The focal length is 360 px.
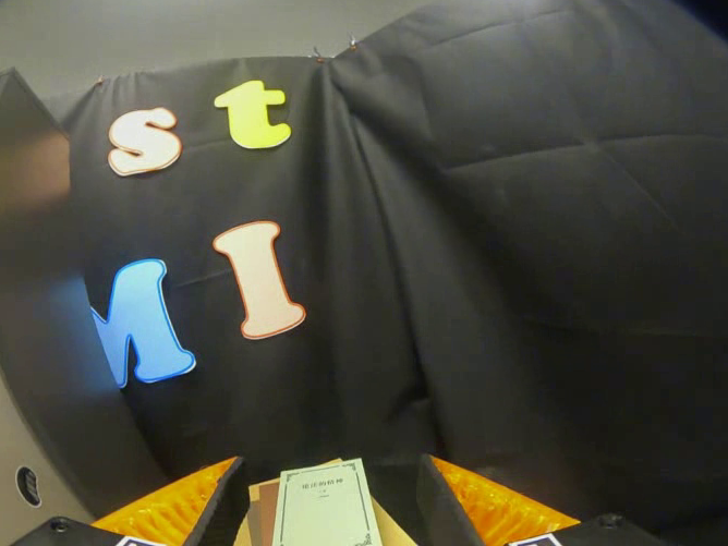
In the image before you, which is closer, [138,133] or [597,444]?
[597,444]

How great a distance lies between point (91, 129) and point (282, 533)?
525mm

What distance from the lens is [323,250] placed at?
41.8 cm

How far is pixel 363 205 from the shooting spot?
16.07 inches

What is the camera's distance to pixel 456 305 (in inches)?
13.61

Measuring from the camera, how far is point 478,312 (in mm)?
330

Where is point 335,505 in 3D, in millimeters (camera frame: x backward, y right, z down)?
(-219, -19, 209)

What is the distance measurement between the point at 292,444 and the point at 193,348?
0.615 ft

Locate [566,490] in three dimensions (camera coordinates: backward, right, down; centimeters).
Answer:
(-27.0, 24.2, 26.4)

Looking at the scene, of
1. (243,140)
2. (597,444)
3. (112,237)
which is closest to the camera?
(597,444)

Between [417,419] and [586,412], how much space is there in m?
0.209

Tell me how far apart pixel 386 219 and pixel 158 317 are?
0.924 ft

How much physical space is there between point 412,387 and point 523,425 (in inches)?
5.66

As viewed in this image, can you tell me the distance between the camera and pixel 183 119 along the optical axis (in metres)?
0.363

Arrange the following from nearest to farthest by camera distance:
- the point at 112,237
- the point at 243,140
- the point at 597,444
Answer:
the point at 597,444
the point at 112,237
the point at 243,140

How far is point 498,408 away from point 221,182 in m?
0.424

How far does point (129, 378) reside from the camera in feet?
0.992

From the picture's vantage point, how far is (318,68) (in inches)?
17.52

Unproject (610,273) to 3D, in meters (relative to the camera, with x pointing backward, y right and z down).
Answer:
(-0.232, 0.201, -0.008)

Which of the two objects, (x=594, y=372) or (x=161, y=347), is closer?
(x=594, y=372)

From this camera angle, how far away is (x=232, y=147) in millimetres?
389

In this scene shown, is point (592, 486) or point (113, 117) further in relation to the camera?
point (113, 117)

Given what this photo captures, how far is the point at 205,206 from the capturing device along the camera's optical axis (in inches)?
14.50
